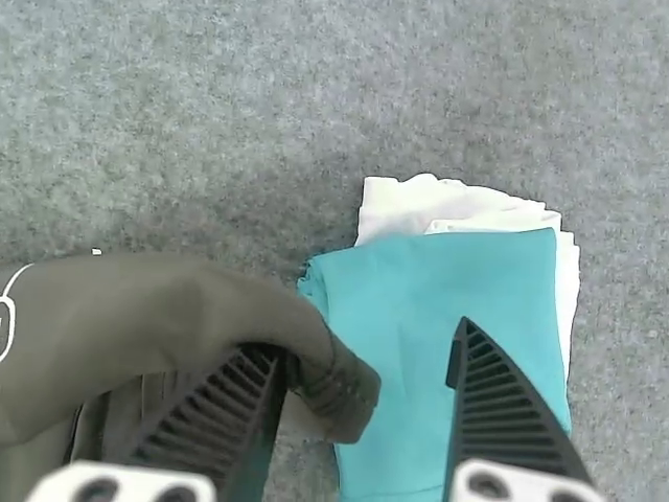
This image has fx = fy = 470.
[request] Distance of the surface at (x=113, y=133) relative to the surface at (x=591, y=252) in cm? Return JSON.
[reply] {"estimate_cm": 31.4}
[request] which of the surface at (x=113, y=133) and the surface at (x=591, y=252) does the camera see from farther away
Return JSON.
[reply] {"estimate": "surface at (x=591, y=252)"}
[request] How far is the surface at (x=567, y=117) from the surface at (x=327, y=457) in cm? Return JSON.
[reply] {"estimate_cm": 27.3}
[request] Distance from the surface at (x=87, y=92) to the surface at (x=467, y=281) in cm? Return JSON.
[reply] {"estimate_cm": 24.3}
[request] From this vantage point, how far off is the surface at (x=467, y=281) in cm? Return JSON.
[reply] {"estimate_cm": 27.5}
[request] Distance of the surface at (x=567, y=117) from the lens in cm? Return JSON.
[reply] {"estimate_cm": 32.5}
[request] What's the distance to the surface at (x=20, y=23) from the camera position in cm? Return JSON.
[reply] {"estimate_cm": 26.7}
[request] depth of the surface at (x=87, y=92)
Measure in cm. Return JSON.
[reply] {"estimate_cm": 27.2}
